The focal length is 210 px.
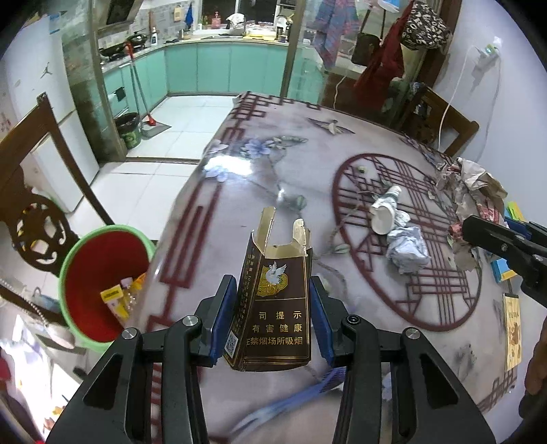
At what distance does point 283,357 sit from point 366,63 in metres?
1.14

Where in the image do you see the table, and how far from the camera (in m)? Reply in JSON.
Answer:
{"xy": [239, 191], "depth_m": 0.321}

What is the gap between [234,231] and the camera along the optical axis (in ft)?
0.91

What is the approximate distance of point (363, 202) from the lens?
0.35 m

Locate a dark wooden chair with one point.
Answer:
(30, 204)

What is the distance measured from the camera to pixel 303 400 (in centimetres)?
16.6

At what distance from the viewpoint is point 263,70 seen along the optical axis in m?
1.93

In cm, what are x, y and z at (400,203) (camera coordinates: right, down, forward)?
(26.3, -4.3, 36.2)

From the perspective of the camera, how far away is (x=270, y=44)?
1640 millimetres

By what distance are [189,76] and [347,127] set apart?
2430 millimetres

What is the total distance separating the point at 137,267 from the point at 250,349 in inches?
17.95

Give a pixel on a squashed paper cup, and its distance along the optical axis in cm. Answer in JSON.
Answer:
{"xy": [384, 213], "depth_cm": 28.2}

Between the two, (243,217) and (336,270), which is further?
(243,217)

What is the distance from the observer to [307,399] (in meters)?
0.17

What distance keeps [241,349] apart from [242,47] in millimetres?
2575

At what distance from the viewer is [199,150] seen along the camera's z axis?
1509mm

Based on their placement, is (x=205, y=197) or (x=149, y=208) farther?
(x=149, y=208)

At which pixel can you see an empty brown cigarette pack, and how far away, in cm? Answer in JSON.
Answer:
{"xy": [275, 307], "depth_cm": 10.9}

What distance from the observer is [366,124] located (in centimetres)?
55.4

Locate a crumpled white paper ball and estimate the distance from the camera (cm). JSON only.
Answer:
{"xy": [408, 251], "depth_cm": 23.9}

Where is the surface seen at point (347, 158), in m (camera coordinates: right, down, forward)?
(0.170, -0.142, 0.416)

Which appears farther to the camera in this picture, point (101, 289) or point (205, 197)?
point (101, 289)
